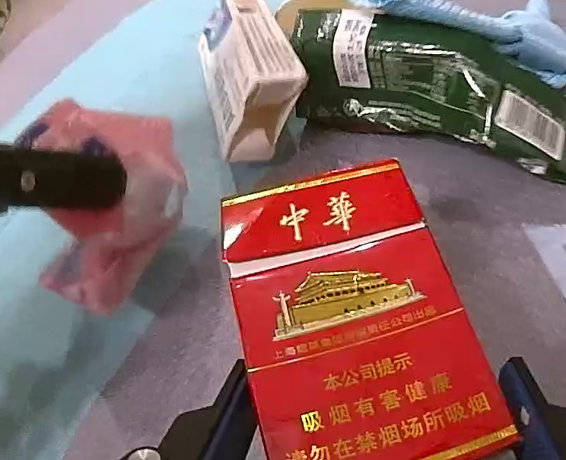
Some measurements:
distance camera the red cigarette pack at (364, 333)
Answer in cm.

10.4

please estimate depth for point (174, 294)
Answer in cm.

18.4

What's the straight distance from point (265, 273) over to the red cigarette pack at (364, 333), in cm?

3.0

